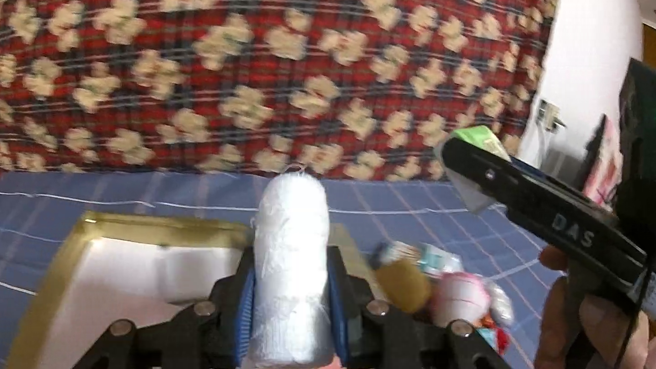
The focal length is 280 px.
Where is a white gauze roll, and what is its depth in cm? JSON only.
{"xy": [293, 335], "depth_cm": 7.8}
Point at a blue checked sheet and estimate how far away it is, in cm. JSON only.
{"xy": [409, 211], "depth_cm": 46.5}
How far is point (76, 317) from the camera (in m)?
0.182
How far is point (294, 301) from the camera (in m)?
0.085
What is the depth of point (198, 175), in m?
0.450
